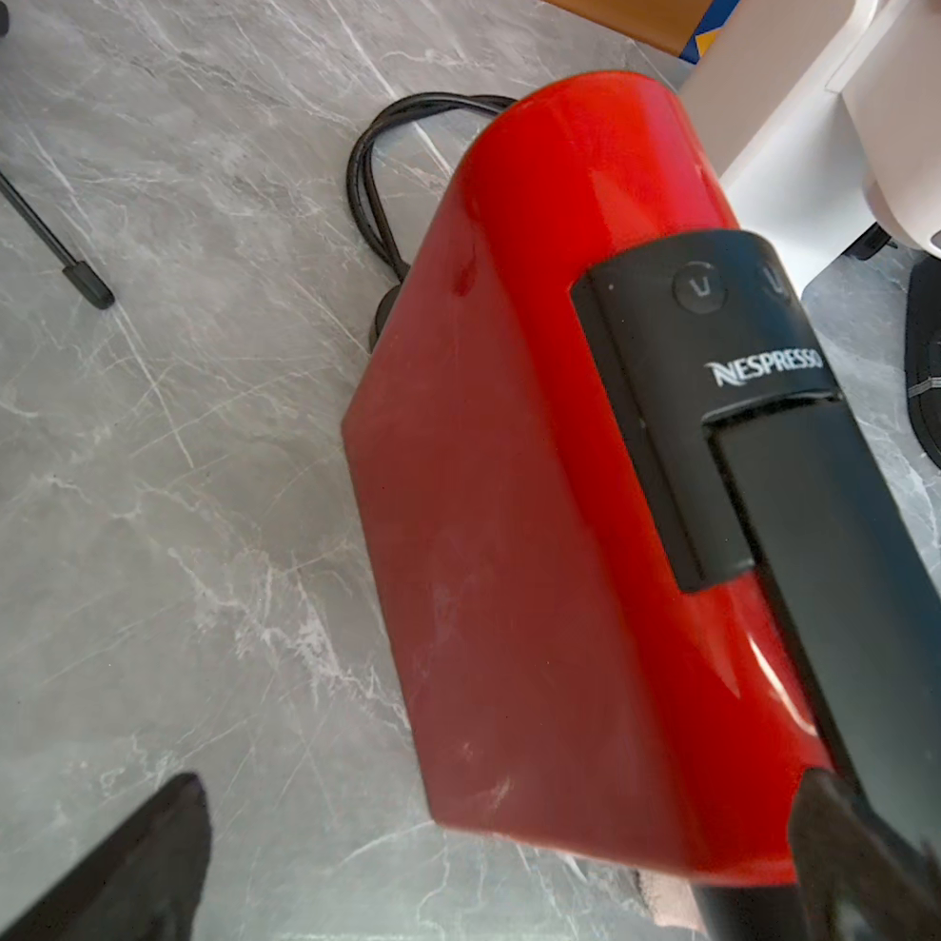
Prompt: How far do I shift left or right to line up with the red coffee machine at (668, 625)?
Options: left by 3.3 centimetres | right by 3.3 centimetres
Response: right by 3.3 centimetres

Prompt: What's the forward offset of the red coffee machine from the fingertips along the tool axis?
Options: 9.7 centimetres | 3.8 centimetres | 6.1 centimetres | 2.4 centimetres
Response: 3.8 centimetres

